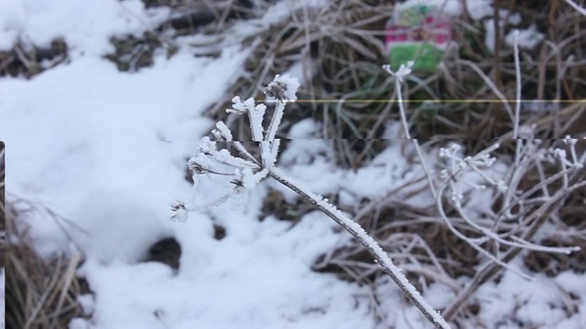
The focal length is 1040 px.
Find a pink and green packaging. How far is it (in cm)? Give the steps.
Location: (417, 37)
Opposite edges: (388, 60), (444, 15)
Apparent span = √((444 - 388)² + (60 - 15)²) = 72 px
True span ≈ 13.0 cm
Distance from the camera = focal length × true span / apparent span = 1040 × 13.0 / 72 = 187.8 cm
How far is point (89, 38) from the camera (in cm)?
184.1
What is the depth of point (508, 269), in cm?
176.5
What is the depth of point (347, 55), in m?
1.859
